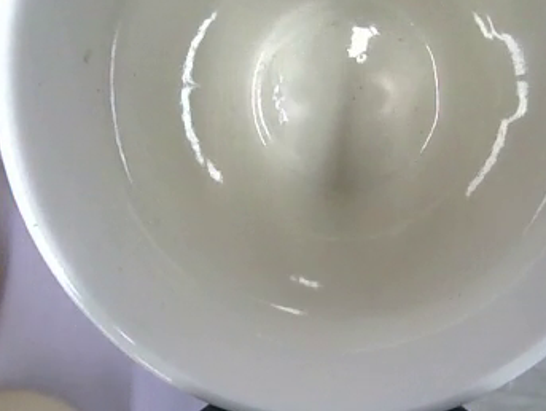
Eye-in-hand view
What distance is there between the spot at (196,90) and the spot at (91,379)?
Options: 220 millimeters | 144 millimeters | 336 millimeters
144 millimeters
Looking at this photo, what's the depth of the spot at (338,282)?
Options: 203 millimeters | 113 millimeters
113 millimeters
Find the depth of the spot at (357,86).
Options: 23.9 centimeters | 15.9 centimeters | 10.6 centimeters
15.9 centimeters
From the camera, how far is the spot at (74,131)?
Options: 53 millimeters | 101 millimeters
101 millimeters
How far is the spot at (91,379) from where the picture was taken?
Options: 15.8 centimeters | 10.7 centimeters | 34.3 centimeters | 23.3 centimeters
23.3 centimeters
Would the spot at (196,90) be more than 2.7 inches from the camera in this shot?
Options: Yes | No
Yes
